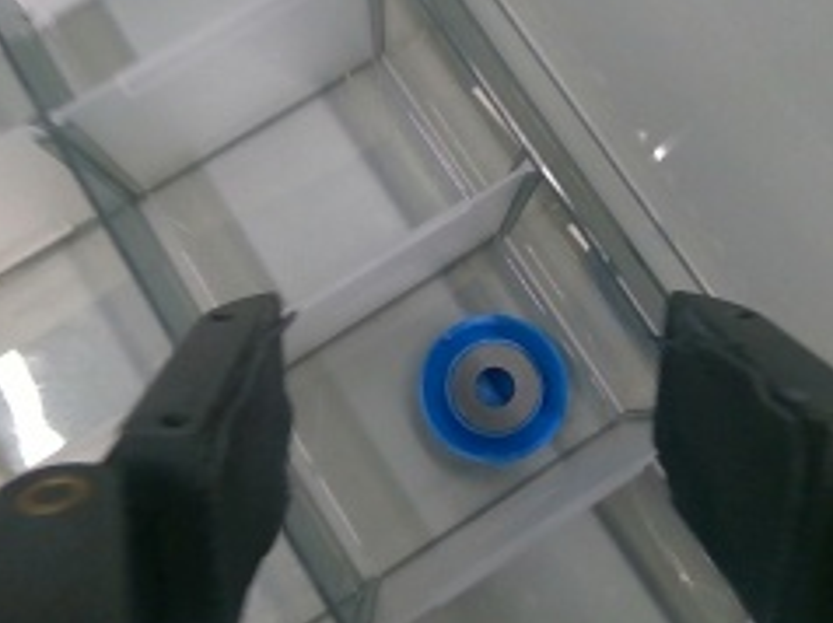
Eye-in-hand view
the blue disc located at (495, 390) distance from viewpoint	15.2 cm
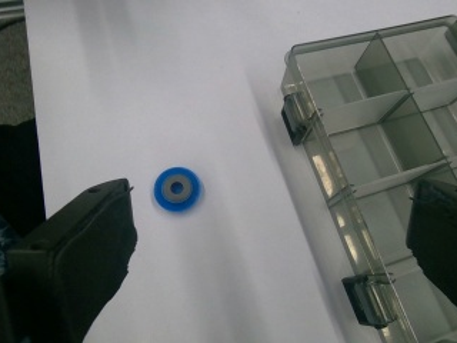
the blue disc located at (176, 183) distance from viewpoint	19.6 cm
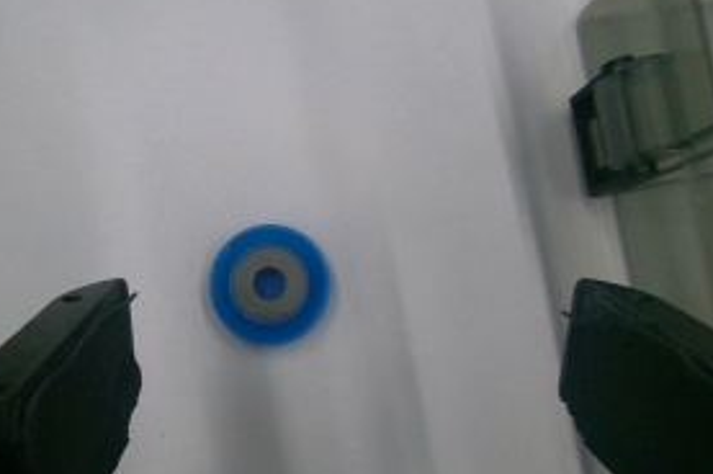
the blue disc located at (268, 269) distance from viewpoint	13.6 cm
